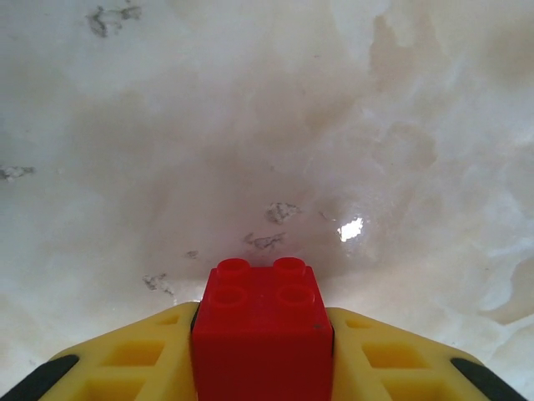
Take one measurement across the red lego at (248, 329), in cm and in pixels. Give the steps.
True span ≈ 3.2 cm
Edges: (193, 329), (332, 329)
Span in pixels = 332 − 193 = 139 px
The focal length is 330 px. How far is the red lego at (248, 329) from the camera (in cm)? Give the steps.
Distance = focal length × true span / span in pixels = 330 × 3.2 / 139 = 7.6 cm
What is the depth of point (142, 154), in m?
0.096
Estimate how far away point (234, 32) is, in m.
0.088
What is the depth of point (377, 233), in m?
0.106
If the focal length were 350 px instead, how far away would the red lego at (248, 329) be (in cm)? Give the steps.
Distance = focal length × true span / span in pixels = 350 × 3.2 / 139 = 8.1 cm
